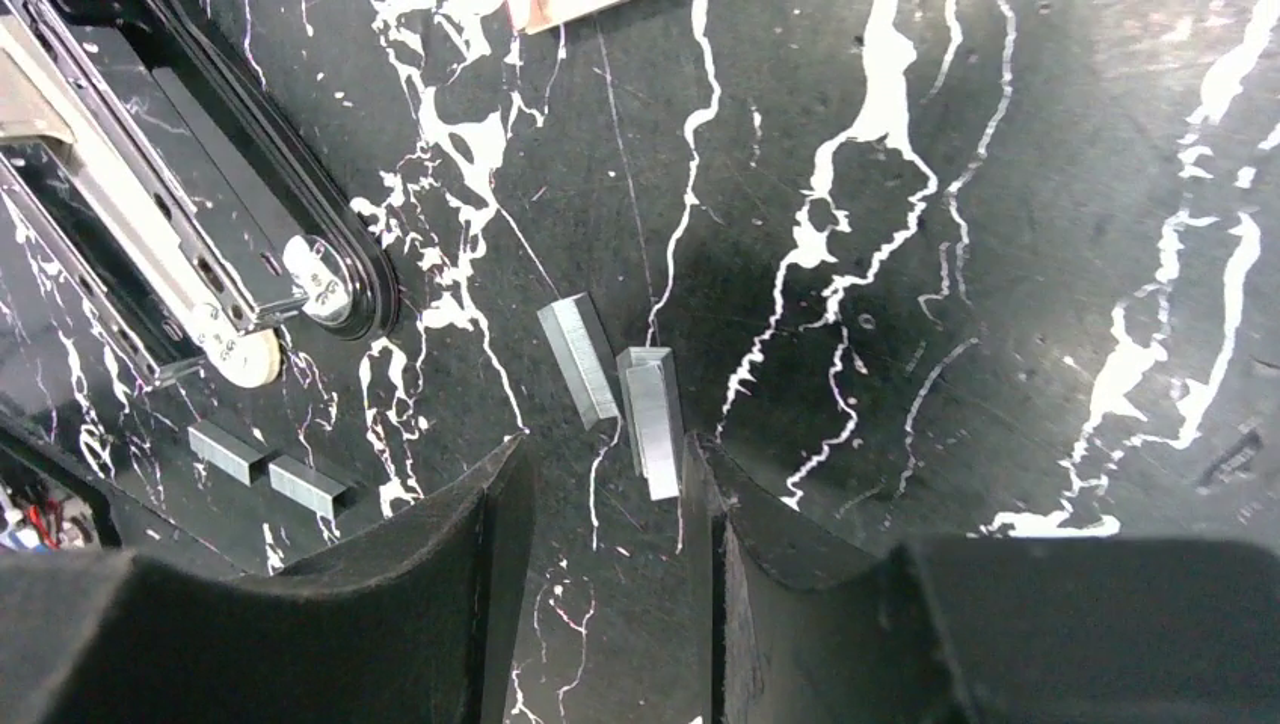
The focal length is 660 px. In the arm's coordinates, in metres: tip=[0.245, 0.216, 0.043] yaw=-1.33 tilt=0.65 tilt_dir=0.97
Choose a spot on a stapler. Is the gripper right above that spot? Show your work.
Stapler: at (171, 189)
Where the gripper would land: (653, 403)
Error right in the picture ≈ -0.133 m
Error up in the picture ≈ 0.050 m
Picture right, in the arm's axes = (cos(yaw), sin(yaw)) = (cos(-1.33), sin(-1.33)) = (0.238, -0.971)
Picture up, in the arm's axes = (-sin(yaw), cos(yaw)) = (0.971, 0.238)
Move = error right × picture right + error up × picture up = -0.133 × (0.238, -0.971) + 0.050 × (0.971, 0.238) = (0.017, 0.141) m
Target = tip + move = (0.245, 0.216) + (0.017, 0.141) = (0.262, 0.357) m
Distance to move = √(0.017² + 0.141²) = 0.142 m
Lined up (within 0.02 m)? 0.142 ≥ 0.02, so no
